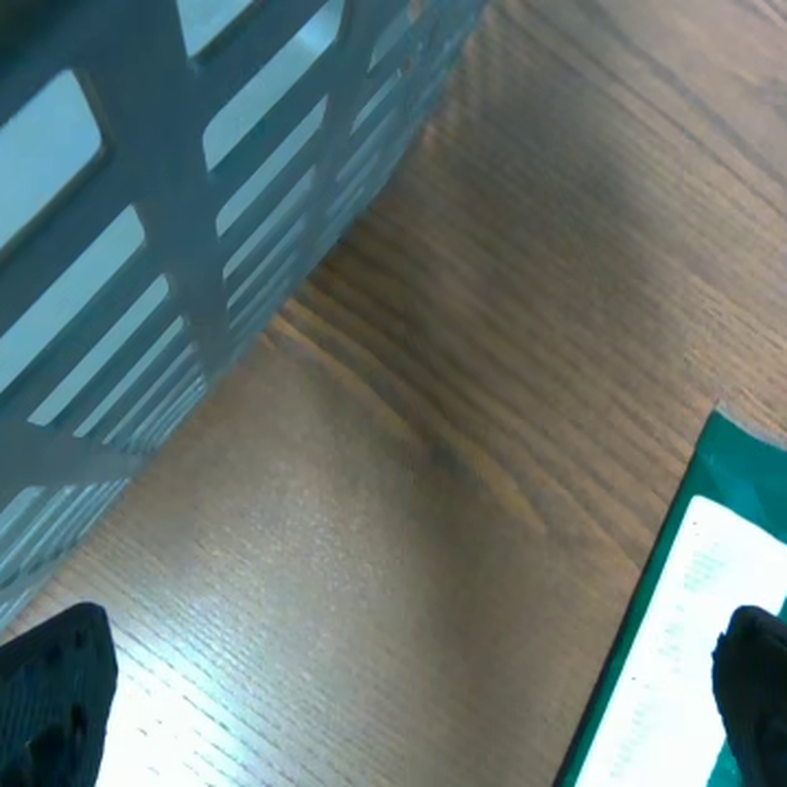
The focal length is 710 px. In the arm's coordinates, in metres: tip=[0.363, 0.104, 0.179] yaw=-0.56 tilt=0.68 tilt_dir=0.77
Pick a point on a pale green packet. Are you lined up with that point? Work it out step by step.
Pale green packet: at (781, 543)
Where the gripper would land, going straight down: (315, 577)
Gap right in the picture ≈ 0.198 m
Gap up in the picture ≈ 0.013 m
Picture right, in the arm's axes = (cos(yaw), sin(yaw)) = (cos(-0.56), sin(-0.56)) = (0.847, -0.531)
Picture up, in the arm's axes = (-sin(yaw), cos(yaw)) = (0.531, 0.847)
Move = gap right × picture right + gap up × picture up = 0.198 × (0.847, -0.531) + 0.013 × (0.531, 0.847) = (0.175, -0.094) m
New position = tip + move = (0.363, 0.104) + (0.175, -0.094) = (0.538, 0.010) m
Length of the move = √(0.175² + (-0.094)²) = 0.199 m
Lined up (within 0.02 m)? 0.199 ≥ 0.02, so no
